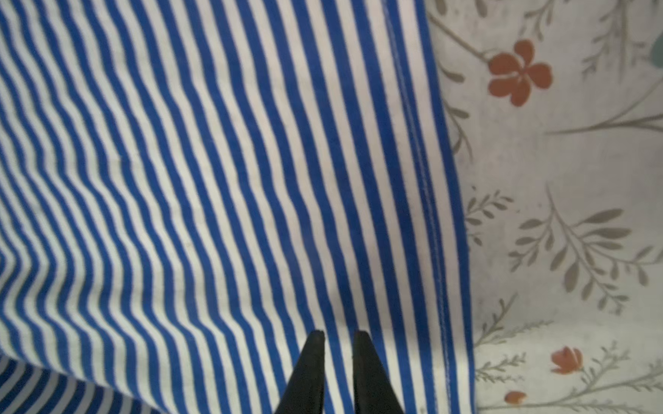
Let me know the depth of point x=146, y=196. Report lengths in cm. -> Estimated at 10.8 cm.
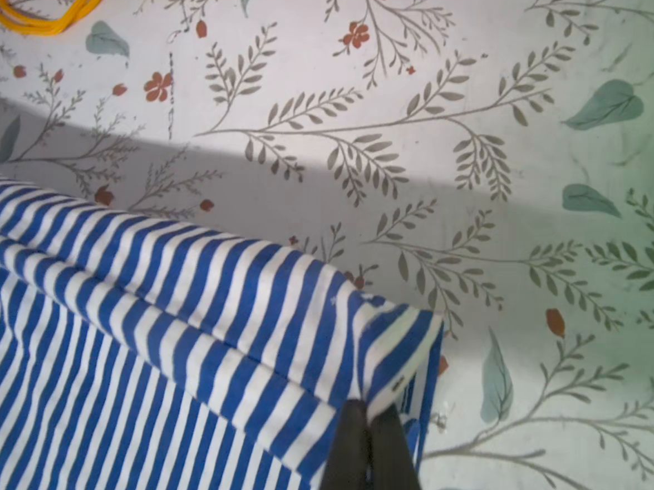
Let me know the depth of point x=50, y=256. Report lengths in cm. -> Estimated at 17.8 cm.
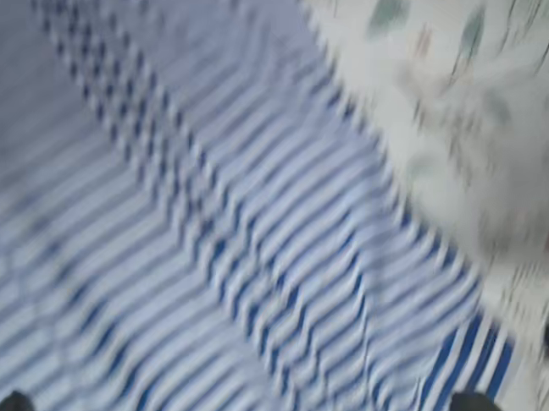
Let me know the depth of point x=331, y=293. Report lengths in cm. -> Estimated at 27.6 cm.
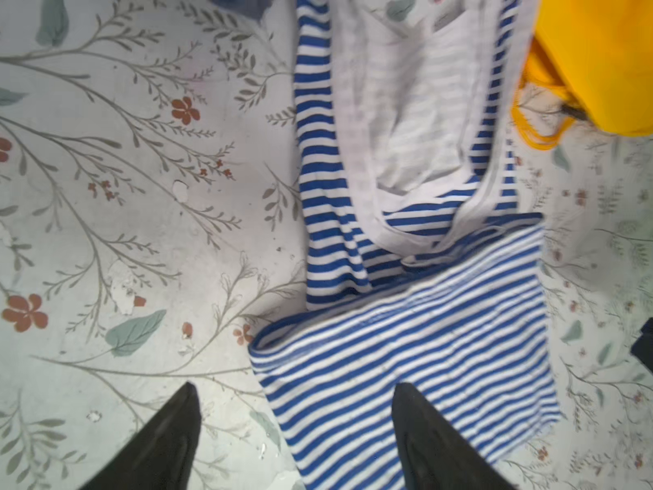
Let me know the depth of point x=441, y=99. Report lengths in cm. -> Estimated at 20.4 cm.
